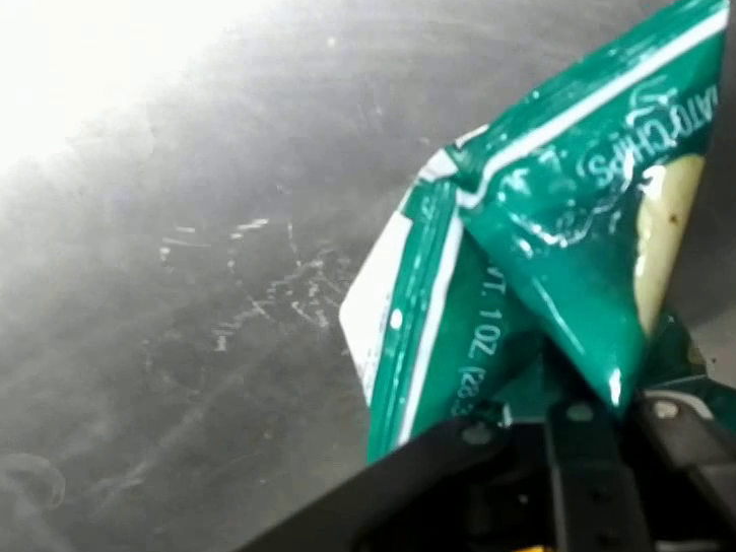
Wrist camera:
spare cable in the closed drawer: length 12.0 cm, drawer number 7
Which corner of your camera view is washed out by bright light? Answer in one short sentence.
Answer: The top left corner is washed out.
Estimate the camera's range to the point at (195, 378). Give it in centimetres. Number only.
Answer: 25.0
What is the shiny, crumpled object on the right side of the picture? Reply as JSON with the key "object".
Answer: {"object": "bag of potato chips"}
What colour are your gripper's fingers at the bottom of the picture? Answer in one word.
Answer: Black
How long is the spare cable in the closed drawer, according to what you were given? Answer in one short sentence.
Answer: The spare cable is 12.0 cm long.
